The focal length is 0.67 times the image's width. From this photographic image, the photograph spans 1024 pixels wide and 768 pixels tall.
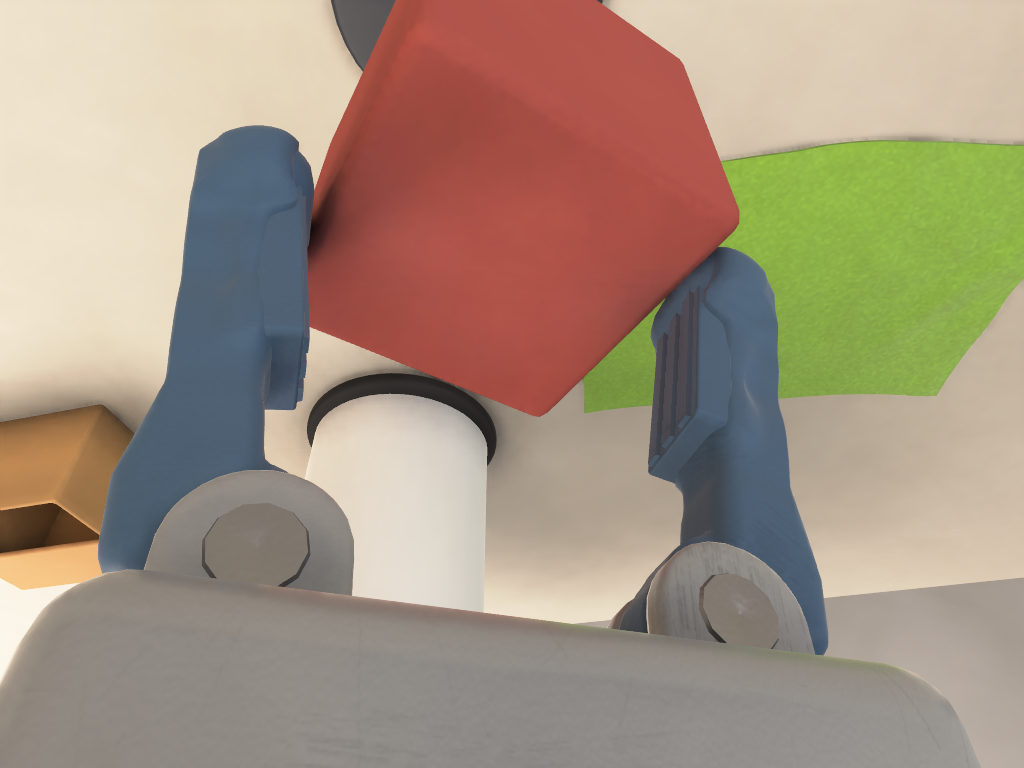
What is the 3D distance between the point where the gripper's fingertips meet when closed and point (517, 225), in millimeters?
11

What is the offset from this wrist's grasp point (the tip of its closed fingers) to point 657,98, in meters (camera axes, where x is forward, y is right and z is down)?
(0.001, 0.028, -0.026)

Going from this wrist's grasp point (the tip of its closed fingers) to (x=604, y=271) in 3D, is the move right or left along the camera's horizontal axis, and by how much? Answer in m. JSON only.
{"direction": "right", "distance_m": 0.018}

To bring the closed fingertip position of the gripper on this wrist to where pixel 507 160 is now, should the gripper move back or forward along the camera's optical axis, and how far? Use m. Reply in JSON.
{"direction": "back", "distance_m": 0.019}

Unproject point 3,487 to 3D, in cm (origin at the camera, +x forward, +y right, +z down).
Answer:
(40.2, -29.4, 6.0)

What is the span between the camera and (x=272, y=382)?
9.0cm

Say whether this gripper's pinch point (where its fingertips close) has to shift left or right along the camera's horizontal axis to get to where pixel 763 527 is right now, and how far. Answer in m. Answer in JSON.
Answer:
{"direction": "right", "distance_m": 0.033}

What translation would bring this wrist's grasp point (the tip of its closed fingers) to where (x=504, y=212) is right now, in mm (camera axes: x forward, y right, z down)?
(-13, 1, -3)

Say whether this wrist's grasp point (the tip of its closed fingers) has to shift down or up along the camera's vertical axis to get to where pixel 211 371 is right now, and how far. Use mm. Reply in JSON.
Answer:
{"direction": "down", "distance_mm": 23}

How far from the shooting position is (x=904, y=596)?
2.13 meters

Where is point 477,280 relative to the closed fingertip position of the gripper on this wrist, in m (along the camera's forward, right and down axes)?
(-0.003, -0.004, 0.006)

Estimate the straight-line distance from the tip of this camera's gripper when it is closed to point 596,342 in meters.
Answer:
0.03

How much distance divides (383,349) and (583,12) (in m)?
0.07

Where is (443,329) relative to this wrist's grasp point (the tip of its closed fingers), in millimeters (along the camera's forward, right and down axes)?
(6, -10, 14)

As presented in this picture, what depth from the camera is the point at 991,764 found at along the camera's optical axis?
5.947 ft

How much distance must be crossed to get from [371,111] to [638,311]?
0.06 m

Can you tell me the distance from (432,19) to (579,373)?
2.69 inches

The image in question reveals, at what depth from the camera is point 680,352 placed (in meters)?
0.11

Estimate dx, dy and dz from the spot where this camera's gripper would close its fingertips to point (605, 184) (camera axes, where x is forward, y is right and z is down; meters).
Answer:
(-0.016, 0.016, -0.006)

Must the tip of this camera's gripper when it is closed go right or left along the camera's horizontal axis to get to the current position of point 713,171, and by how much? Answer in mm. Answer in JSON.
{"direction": "right", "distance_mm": 35}
